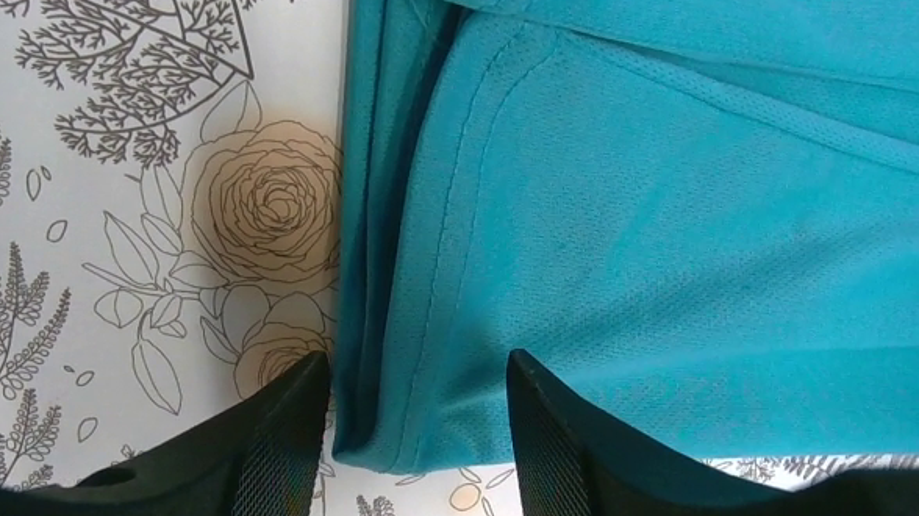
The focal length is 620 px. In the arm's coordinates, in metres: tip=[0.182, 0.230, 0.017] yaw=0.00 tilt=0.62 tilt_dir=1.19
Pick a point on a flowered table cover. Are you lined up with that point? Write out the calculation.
Flowered table cover: at (132, 58)
Where the gripper would land if it went straight down: (413, 362)
Error right in the picture: about -0.056 m
Error up in the picture: about 0.069 m
Picture right, in the arm's axes = (cos(yaw), sin(yaw)) = (cos(0.00), sin(0.00)) = (1.000, 0.000)
Picture up, in the arm's axes = (-sin(yaw), cos(yaw)) = (0.000, 1.000)
Move = error right * picture right + error up * picture up = -0.056 * (1.000, 0.000) + 0.069 * (0.000, 1.000) = (-0.056, 0.069) m
Target = tip + move = (0.182, 0.230) + (-0.056, 0.069) = (0.126, 0.299) m
Length of the move = sqrt((-0.056)^2 + 0.069^2) = 0.089 m
Lined up (within 0.02 m)? 0.089 >= 0.02, so no
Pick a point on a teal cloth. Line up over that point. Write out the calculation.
Teal cloth: at (632, 116)
Where the gripper would land if it went straight down: (413, 362)
Error right in the picture: about 0.055 m
Error up in the picture: about 0.057 m
Picture right, in the arm's axes = (cos(yaw), sin(yaw)) = (cos(0.00), sin(0.00)) = (1.000, 0.000)
Picture up, in the arm's axes = (-sin(yaw), cos(yaw)) = (0.000, 1.000)
Move = error right * picture right + error up * picture up = 0.055 * (1.000, 0.000) + 0.057 * (0.000, 1.000) = (0.055, 0.057) m
Target = tip + move = (0.182, 0.230) + (0.055, 0.057) = (0.237, 0.287) m
Length of the move = sqrt(0.055^2 + 0.057^2) = 0.079 m
Lined up already (within 0.02 m)? 0.079 >= 0.02, so no
